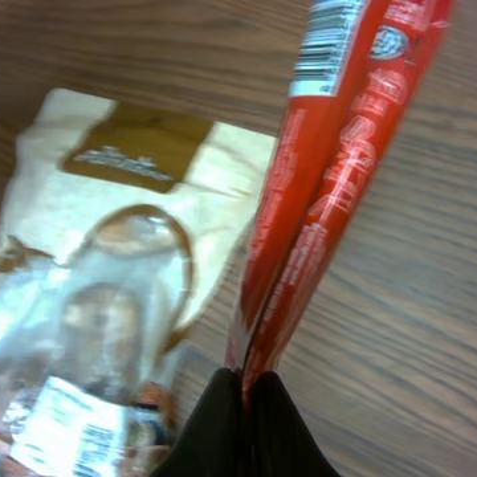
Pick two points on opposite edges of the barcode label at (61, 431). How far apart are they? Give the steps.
True span ≈ 4.4 cm
Edge pixels: (29, 417), (116, 455)
Span in pixels = sqrt((116 - 29)^2 + (455 - 417)^2) = 95 px
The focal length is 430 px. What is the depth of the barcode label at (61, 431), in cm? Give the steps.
Depth = focal length * true span / span in pixels = 430 * 4.4 / 95 = 19.9 cm
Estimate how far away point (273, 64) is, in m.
0.27
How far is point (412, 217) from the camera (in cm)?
23.2
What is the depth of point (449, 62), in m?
0.25
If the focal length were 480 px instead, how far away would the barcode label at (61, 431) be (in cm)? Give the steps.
Depth = focal length * true span / span in pixels = 480 * 4.4 / 95 = 22.2 cm
